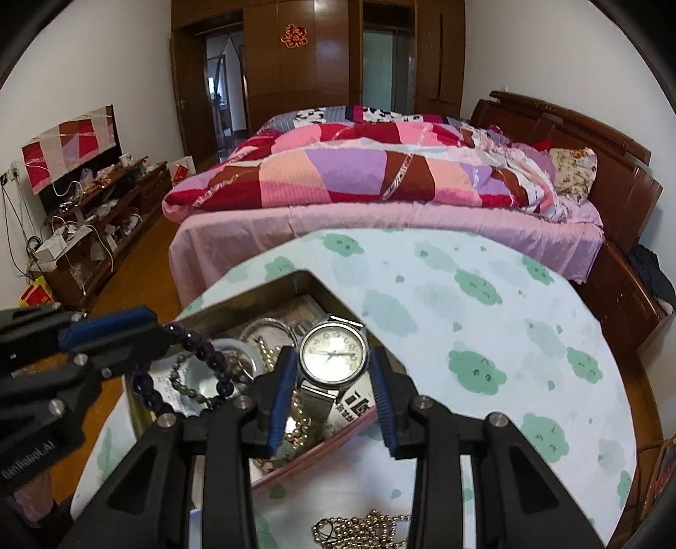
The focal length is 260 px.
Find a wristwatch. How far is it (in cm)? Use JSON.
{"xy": [334, 349], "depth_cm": 12.4}
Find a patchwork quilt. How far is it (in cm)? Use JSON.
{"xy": [315, 155], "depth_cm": 76.5}
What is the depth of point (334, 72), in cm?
221.9
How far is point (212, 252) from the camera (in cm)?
78.0
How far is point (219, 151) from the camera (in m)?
3.39
